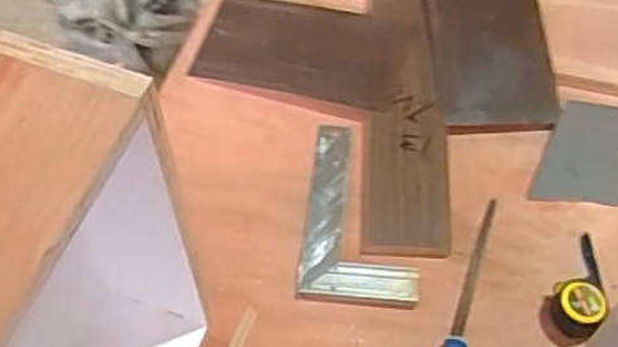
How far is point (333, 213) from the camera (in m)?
1.012
